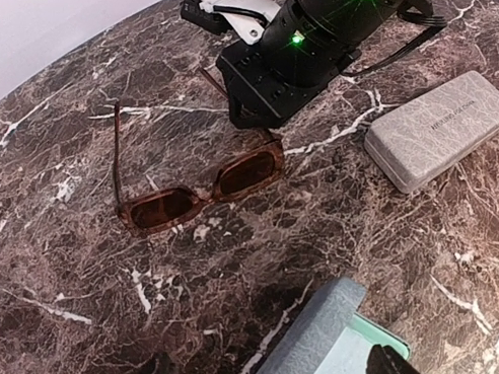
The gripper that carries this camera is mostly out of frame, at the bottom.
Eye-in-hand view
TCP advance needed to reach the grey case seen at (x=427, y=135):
21 centimetres
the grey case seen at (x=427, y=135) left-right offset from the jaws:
right 13 centimetres
